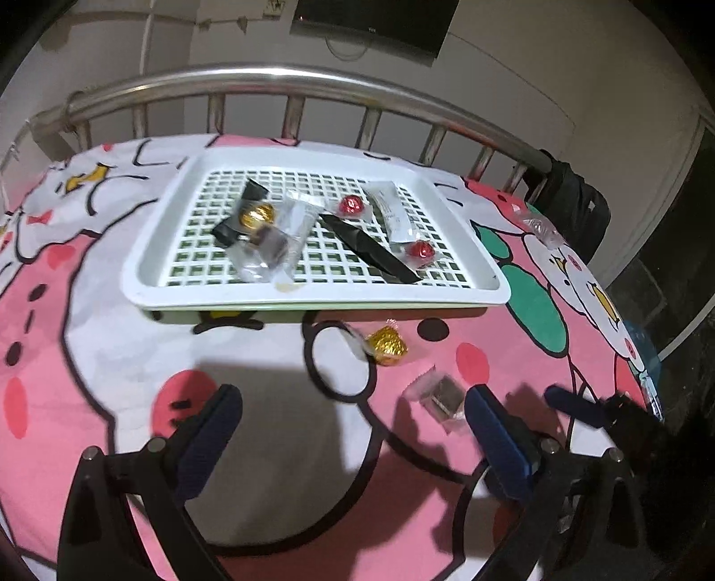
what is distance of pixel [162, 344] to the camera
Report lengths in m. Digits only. 0.148
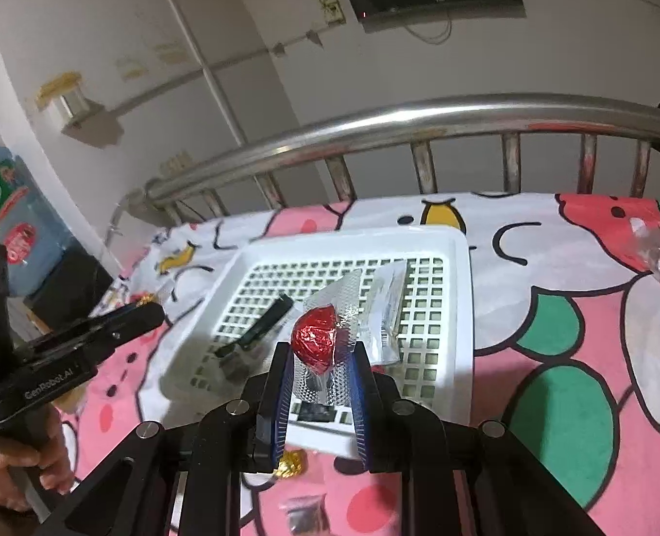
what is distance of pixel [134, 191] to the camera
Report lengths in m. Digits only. 0.646
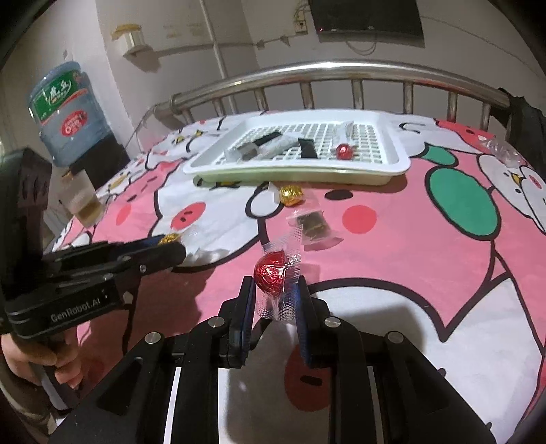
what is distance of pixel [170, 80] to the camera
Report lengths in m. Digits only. 0.631
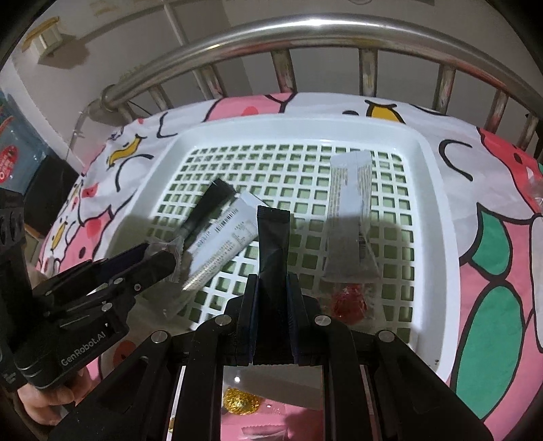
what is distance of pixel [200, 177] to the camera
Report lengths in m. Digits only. 0.227
